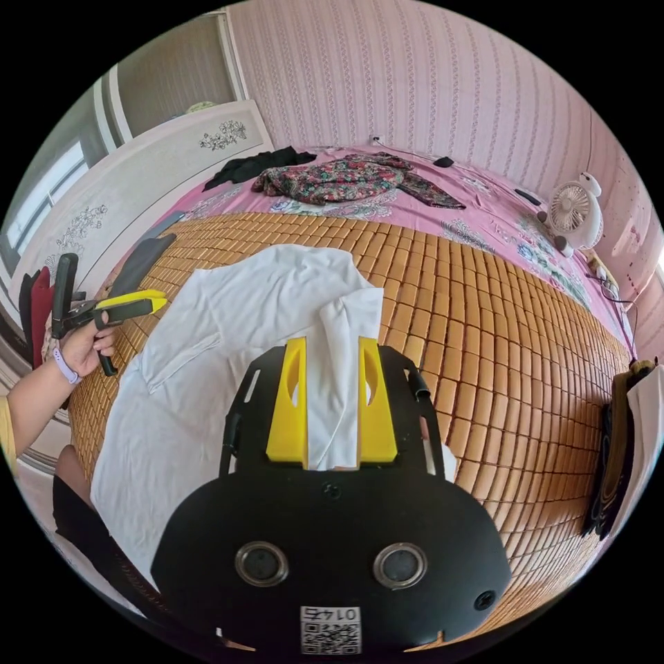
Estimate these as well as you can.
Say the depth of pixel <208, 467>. 15.3 centimetres.
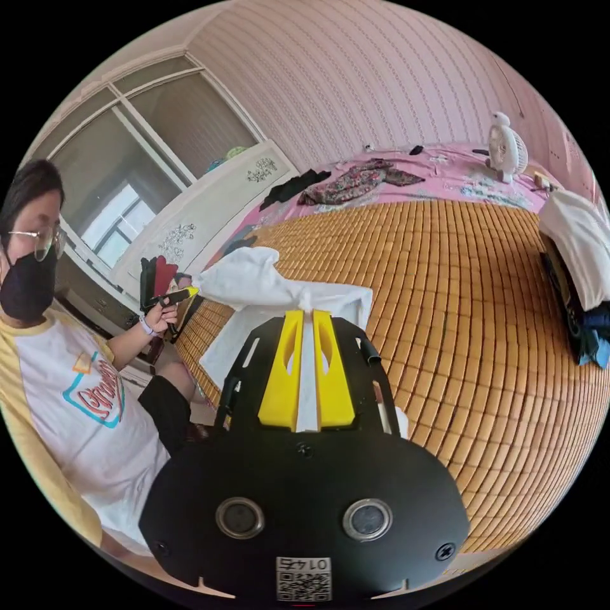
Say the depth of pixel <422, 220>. 37.1 centimetres.
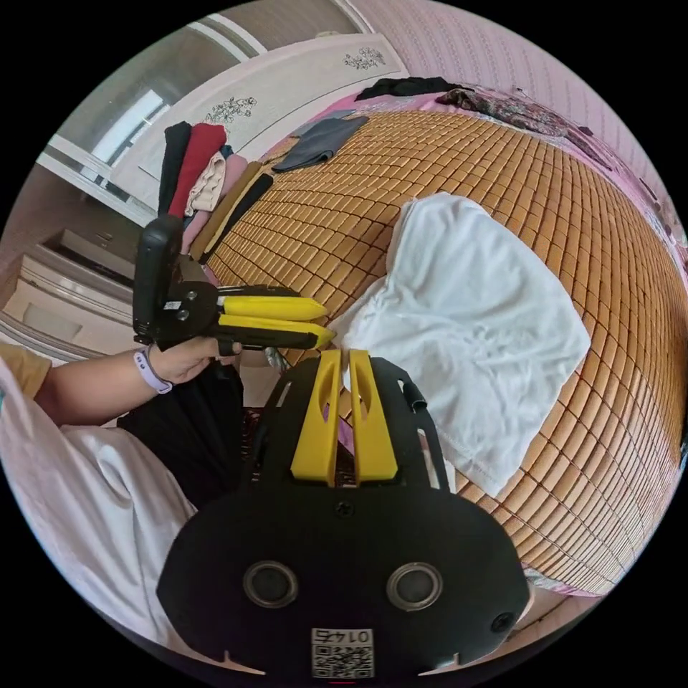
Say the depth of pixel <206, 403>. 24.3 centimetres.
